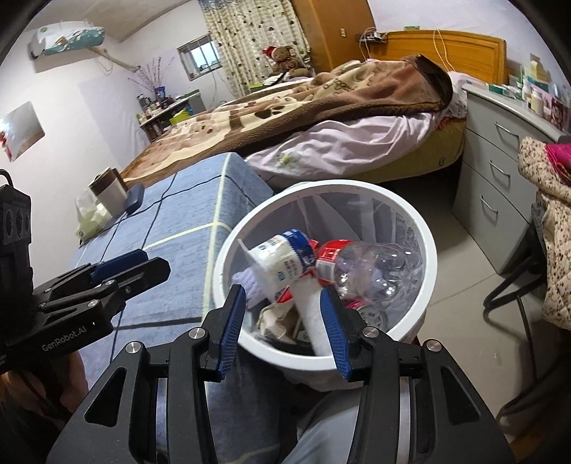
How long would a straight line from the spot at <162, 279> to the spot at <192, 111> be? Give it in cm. That's roughly 255.8 cm.
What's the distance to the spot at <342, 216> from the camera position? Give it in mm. Maybe 314 mm.
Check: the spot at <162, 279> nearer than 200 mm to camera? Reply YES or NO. YES
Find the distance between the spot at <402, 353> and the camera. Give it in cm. About 6.8 cm from the camera.
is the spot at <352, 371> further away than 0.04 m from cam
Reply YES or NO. YES
